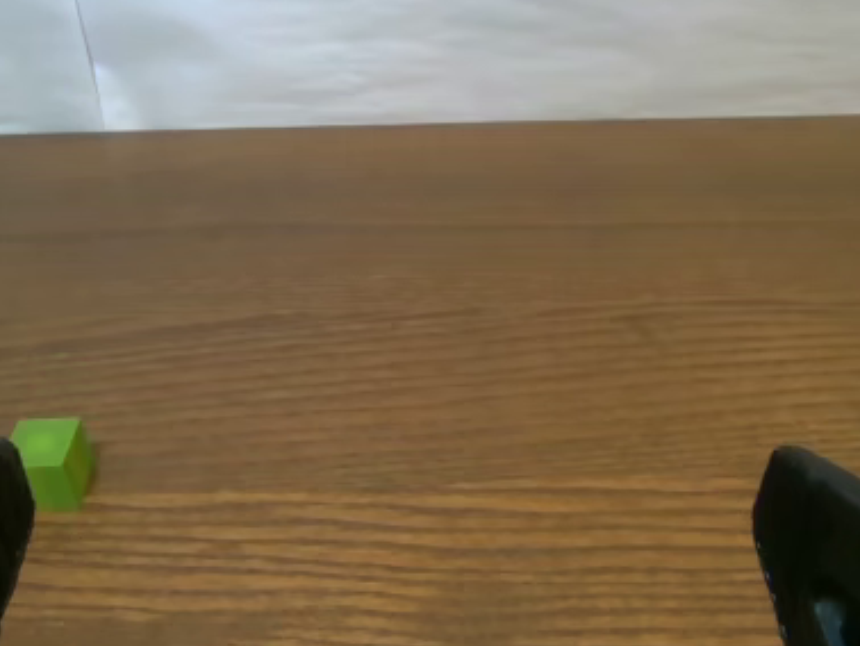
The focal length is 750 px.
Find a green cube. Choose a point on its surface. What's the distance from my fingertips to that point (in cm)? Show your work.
Where the fingertips would meet: pixel (390, 484), depth ≈ 9.9 cm
Green cube: pixel (51, 440), depth ≈ 30.4 cm
Forward = object depth − fingertip depth = 30.4 − 9.9 = 20.5 cm
Right of the fingertips ≈ -13.8 cm
Down from the fingertips ≈ 4.5 cm
Straight-line distance = √(forward² + right² + down²) = √(20.5² + (-13.8)² + 4.5²) = 25.1 cm
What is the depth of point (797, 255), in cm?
45.6
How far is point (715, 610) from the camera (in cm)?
26.1
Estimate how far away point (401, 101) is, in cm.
63.2
